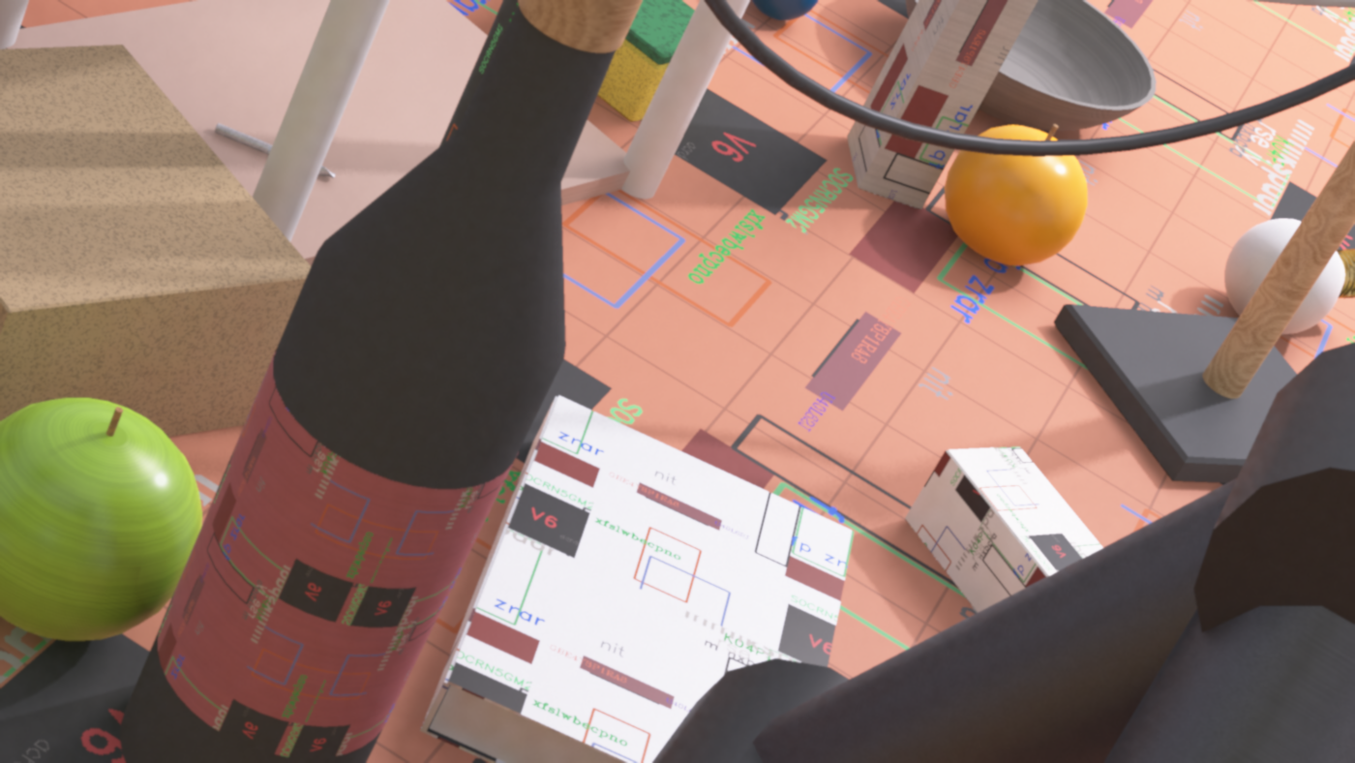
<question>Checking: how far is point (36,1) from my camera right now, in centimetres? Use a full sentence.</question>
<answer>In camera coordinates, point (36,1) has a depth of 120.0 centimetres.</answer>
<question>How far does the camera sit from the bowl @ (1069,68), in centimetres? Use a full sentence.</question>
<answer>The estimated depth of the bowl @ (1069,68) from the camera is 156.3 centimetres.</answer>
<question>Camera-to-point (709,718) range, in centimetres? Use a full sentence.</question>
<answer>The depth of point (709,718) is 81.5 centimetres.</answer>
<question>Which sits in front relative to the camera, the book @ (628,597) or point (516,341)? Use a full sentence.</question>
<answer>Looking at the book @ (628,597) and point (516,341), the camera sits closer to point (516,341).</answer>
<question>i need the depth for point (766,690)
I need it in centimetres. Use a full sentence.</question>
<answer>Relative to the camera, point (766,690) sits at a depth of 82.1 centimetres.</answer>
